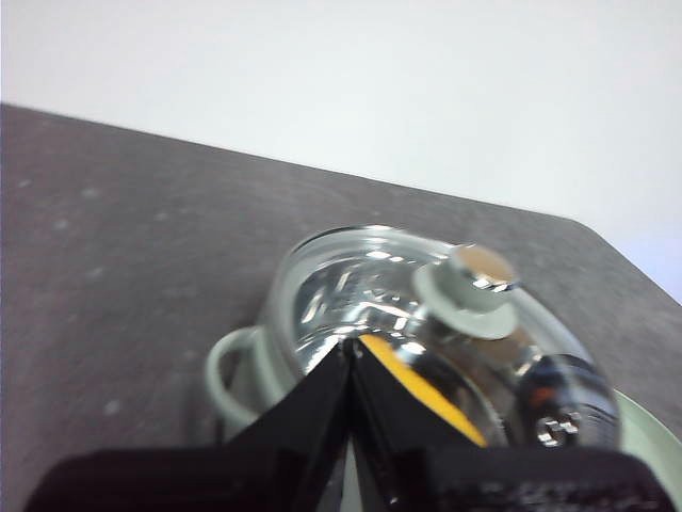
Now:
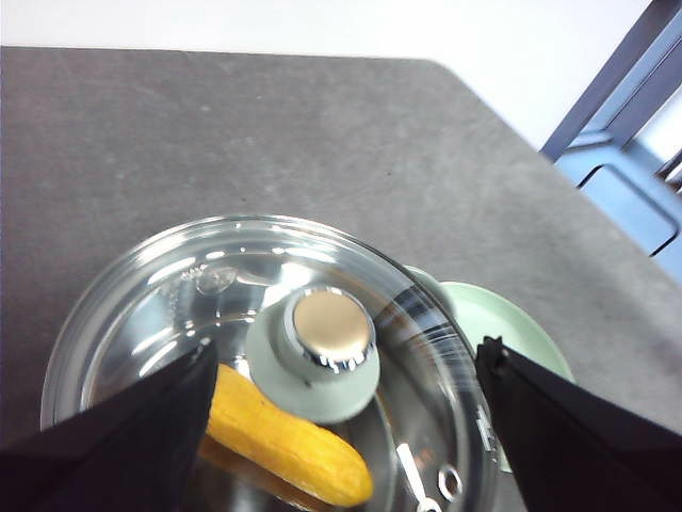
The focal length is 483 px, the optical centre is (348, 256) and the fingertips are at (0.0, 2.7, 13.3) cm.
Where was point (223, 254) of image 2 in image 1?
[386, 256]
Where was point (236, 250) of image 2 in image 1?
[397, 254]
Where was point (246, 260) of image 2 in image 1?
[403, 267]
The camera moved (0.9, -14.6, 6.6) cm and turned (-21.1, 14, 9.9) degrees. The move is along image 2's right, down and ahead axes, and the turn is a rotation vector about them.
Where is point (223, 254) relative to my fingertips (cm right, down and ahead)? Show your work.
In image 1: (386, 256)
Lens distortion: small
With the camera's turn undone = (386, 256) rotated by (21.1, -14, -9.9) degrees = (248, 72)
Parallax in y = 72 - 254 = -182 px
Pixels from centre = 72 - 256 = -184 px
Depth = (focal length * move down - pixels from centre * move ahead) / parallax = (483 * (-14.6) - (-184) * 6.6) / (-182) = (-7051.8 - (-1214.4)) / (-182) = -5837.4 / (-182) = 32.1 cm
Right of the camera = (x - centre x) * depth / focal length = (223 - 348) * 32.1 / 483 = -8.3 cm
Down from the camera = (y - centre y) * depth / focal length = (254 - 256) * 32.1 / 483 = -0.1 cm
Offset = (right, down, depth) - fingertips = (-8.3, -0.1, 32.1) - (0.0, 2.7, 13.3) = (-8.3, -2.8, 18.8) cm
Would closing now pinch that exact spot? no
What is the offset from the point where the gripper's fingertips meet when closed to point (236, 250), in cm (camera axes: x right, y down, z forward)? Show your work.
In image 1: (397, 254)
Lens distortion: small
With the camera's turn undone = (397, 254) rotated by (21.1, -14, -9.9) degrees = (259, 68)
Parallax in y = 68 - 250 = -182 px
Pixels from centre = 68 - 256 = -188 px
Depth = (focal length * move down - pixels from centre * move ahead) / parallax = (483 * (-14.6) - (-188) * 6.6) / (-182) = (-7051.8 - (-1240.8)) / (-182) = -5811 / (-182) = 31.9 cm
Right of the camera = (x - centre x) * depth / focal length = (236 - 348) * 31.9 / 483 = -7.4 cm
Down from the camera = (y - centre y) * depth / focal length = (250 - 256) * 31.9 / 483 = -0.4 cm
Offset = (right, down, depth) - fingertips = (-7.4, -0.4, 31.9) - (0.0, 2.7, 13.3) = (-7.4, -3.1, 18.6) cm
Would closing now pinch that exact spot? no
